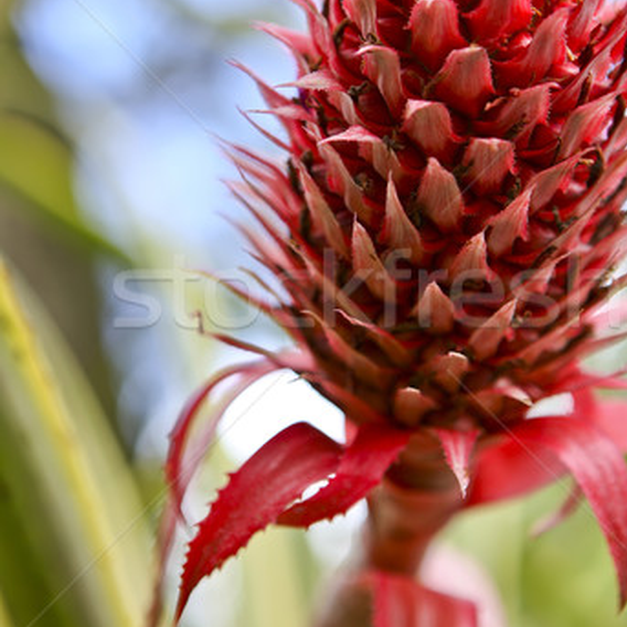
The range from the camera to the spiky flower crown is 8.4 inches.
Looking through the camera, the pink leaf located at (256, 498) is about 8.3 inches away.
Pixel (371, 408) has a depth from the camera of 8.8 inches.
